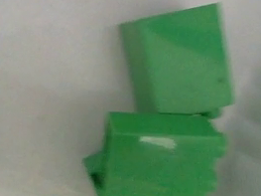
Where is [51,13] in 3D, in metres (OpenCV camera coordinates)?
(-0.032, -0.034, 0.160)

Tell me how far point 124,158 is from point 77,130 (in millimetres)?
42

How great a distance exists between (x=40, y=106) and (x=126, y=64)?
41mm

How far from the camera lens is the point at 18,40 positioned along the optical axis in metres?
0.16

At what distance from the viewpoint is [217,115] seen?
154 millimetres

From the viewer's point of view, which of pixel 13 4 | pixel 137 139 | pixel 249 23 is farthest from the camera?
pixel 249 23

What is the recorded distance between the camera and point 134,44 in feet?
0.49

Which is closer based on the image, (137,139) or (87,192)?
(137,139)

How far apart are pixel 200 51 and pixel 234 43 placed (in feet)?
0.15

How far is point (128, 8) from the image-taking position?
0.549 ft

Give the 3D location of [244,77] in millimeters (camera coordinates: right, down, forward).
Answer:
(54, -9, 184)

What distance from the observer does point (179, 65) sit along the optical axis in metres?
0.14

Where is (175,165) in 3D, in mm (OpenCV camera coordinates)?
(16, 24, 138)

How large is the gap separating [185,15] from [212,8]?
11 mm

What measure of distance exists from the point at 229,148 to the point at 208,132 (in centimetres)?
5.0

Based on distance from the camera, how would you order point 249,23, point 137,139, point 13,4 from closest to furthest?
1. point 137,139
2. point 13,4
3. point 249,23

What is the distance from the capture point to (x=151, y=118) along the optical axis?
0.14 m

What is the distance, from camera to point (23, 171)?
0.17 meters

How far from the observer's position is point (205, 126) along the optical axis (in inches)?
5.68

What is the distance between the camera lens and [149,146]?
0.442 feet

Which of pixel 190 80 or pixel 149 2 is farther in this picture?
pixel 149 2

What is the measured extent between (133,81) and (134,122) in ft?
0.10

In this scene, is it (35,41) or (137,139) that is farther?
(35,41)
